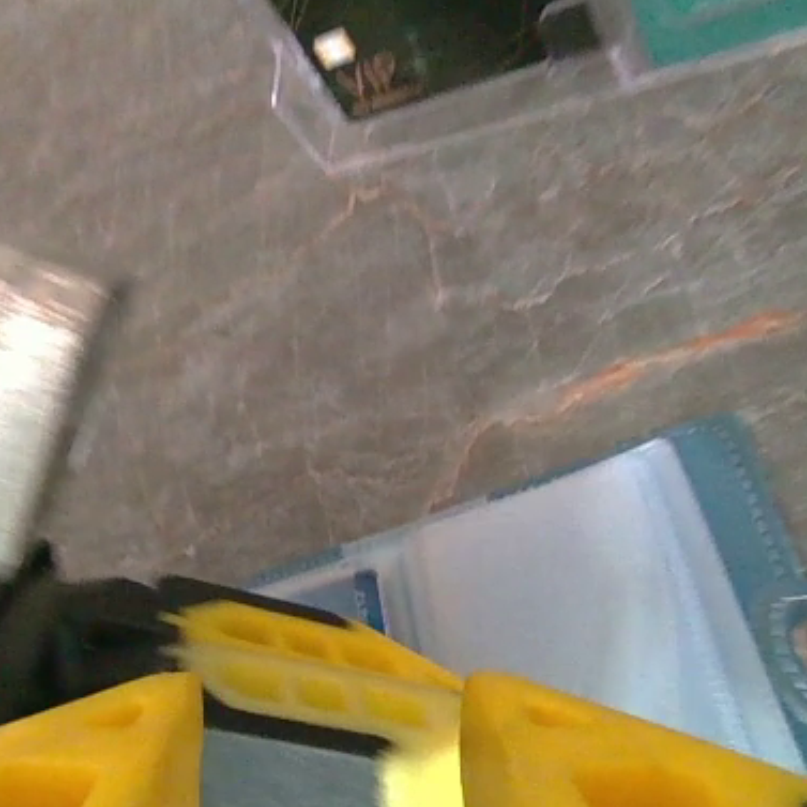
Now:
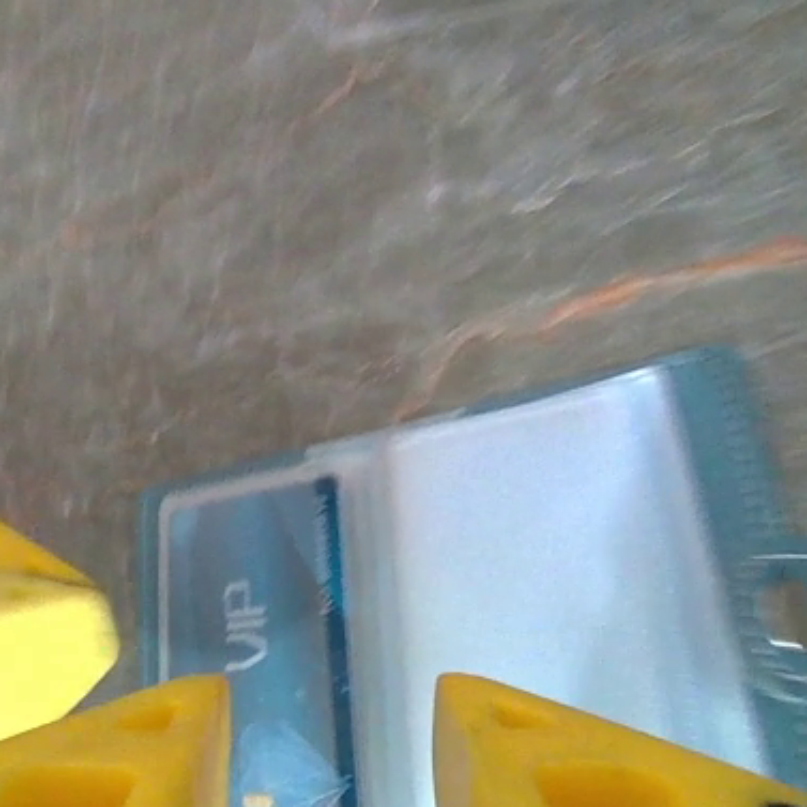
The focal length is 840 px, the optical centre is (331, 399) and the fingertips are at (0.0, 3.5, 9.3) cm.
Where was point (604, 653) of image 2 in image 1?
[643, 704]
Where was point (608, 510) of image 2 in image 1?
[633, 572]
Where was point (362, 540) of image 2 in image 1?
[404, 627]
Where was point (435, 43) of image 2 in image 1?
[426, 166]
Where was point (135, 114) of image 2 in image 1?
[152, 249]
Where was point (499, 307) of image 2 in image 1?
[512, 396]
